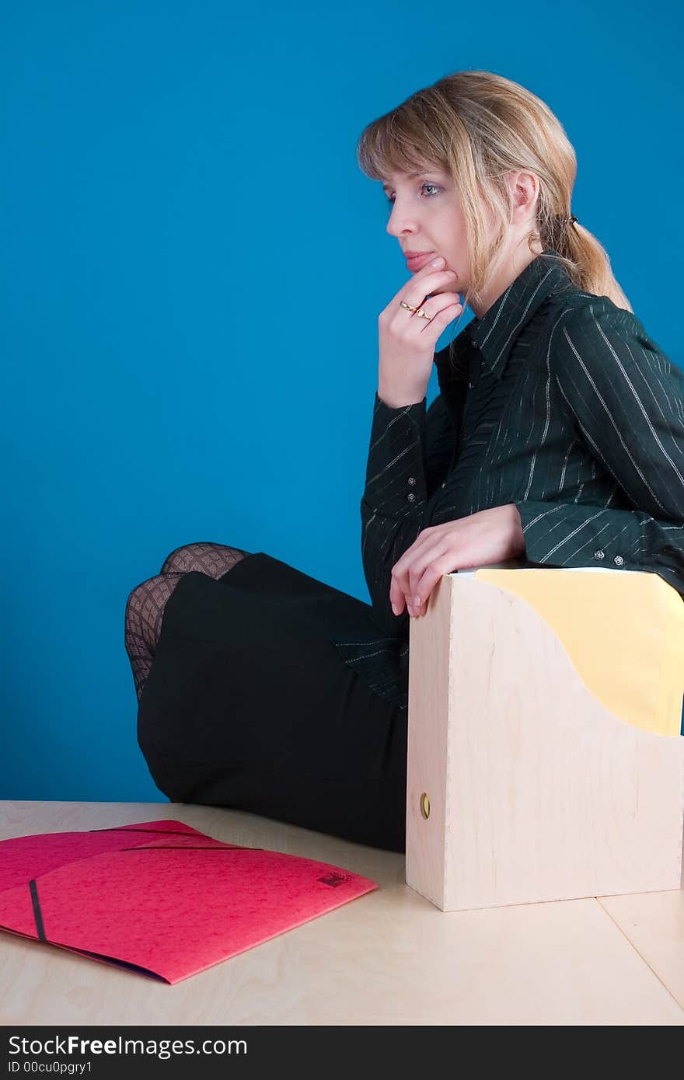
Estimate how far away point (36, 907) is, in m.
1.04
